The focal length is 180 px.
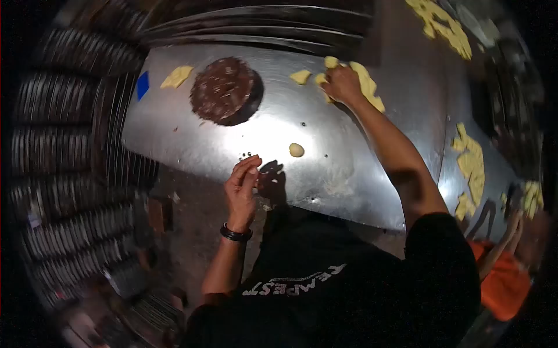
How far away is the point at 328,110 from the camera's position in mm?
434

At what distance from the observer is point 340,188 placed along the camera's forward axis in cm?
44.5

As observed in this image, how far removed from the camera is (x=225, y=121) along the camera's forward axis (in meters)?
0.47

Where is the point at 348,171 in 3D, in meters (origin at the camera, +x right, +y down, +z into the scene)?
(0.171, 0.003, 0.441)

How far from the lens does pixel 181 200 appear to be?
1.32m

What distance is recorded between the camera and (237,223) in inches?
11.98

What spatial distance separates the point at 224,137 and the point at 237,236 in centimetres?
28.3

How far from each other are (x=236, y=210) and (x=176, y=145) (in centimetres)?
35.8

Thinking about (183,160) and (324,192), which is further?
(183,160)

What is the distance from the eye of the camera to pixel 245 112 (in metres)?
0.46

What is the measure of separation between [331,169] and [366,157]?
0.11 meters

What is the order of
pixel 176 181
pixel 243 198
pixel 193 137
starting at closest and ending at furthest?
pixel 243 198, pixel 193 137, pixel 176 181

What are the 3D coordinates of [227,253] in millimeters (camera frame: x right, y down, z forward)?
(-103, 155, 300)

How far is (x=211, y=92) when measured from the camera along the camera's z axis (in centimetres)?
41.0

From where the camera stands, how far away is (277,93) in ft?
1.48

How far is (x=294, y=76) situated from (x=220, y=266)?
0.49 m

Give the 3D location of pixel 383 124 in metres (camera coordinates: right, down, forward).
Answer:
(0.197, -0.090, 0.299)

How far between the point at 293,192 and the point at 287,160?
0.08 metres

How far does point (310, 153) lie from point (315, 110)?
0.11 meters

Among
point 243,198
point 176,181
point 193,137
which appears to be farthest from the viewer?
point 176,181

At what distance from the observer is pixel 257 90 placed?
451mm

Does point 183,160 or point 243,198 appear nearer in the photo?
point 243,198
